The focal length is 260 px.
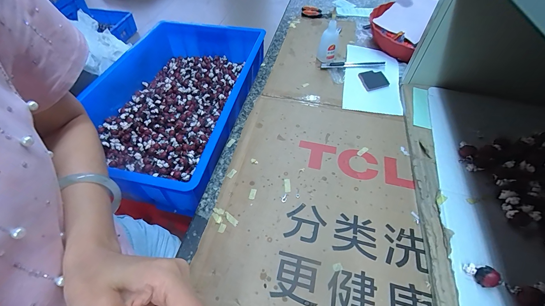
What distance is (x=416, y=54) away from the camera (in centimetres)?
48.6

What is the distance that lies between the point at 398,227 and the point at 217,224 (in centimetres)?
22.8

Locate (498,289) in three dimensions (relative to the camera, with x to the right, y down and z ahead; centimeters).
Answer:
(22.7, 13.8, 27.3)

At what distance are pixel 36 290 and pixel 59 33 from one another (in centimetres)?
23.4

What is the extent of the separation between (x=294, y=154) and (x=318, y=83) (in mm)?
196

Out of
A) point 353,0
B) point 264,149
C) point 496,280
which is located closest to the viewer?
point 496,280

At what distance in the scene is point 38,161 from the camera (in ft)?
0.635

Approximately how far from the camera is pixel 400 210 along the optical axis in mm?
351

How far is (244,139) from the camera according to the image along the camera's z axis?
16.73 inches

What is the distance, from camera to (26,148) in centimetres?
18.6

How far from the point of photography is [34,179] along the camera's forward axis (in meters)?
0.187

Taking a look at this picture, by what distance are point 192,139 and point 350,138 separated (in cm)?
43.9

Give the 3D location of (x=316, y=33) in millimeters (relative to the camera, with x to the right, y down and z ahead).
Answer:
(110, -308, 668)

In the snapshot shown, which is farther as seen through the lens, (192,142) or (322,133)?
(192,142)

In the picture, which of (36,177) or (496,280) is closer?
(36,177)

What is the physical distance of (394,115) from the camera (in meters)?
0.469

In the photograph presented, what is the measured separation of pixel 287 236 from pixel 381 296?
0.117m

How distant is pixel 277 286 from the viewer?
28.5 centimetres

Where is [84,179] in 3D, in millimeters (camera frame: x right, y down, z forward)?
(-195, 27, 265)

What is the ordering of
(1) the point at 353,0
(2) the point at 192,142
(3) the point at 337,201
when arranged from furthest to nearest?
(1) the point at 353,0
(2) the point at 192,142
(3) the point at 337,201

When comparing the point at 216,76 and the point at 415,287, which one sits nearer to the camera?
the point at 415,287

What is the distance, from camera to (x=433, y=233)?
1.026 ft

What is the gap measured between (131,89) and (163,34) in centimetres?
30.6
